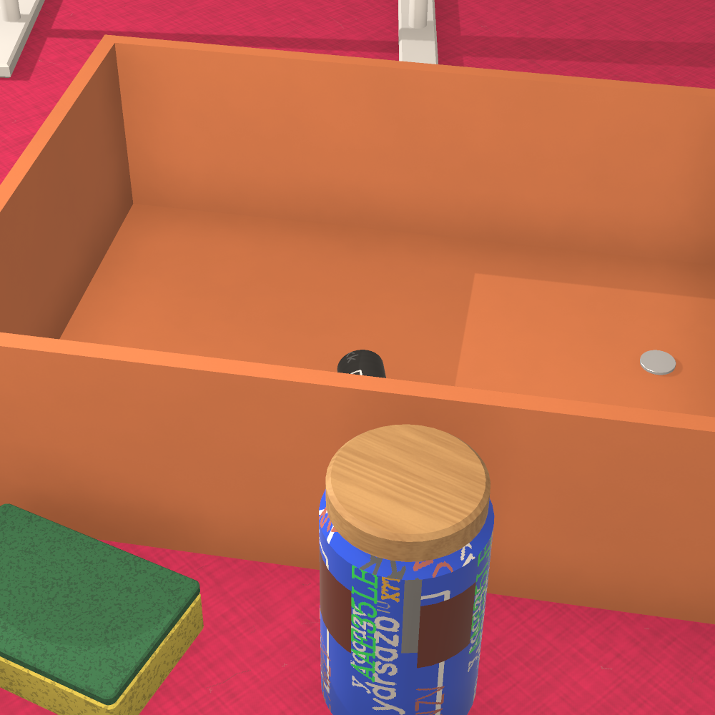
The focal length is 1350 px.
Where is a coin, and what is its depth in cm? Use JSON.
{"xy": [658, 362], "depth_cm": 77.5}
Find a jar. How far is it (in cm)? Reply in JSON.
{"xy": [403, 573], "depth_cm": 50.7}
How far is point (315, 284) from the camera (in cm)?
83.4
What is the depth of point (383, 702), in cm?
55.7
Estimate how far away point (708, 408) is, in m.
0.749
